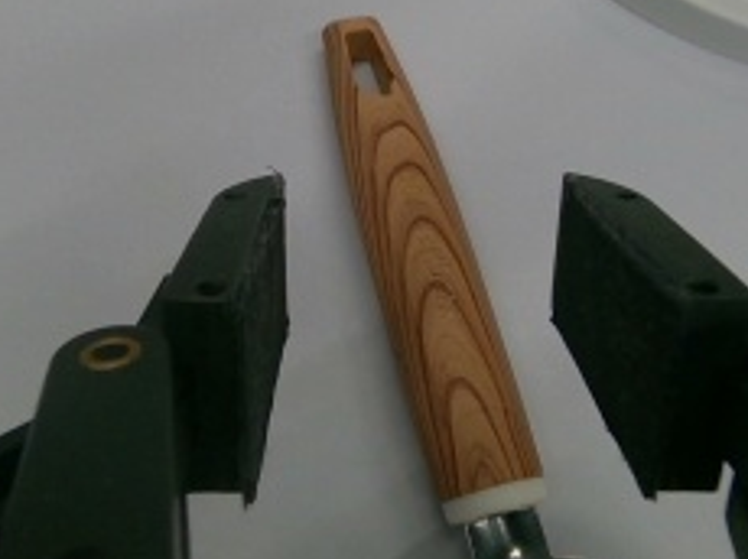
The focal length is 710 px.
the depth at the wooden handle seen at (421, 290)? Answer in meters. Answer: 0.142 m
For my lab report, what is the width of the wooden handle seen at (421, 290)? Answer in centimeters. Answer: 2.1 cm
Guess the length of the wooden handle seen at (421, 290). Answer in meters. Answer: 0.118 m
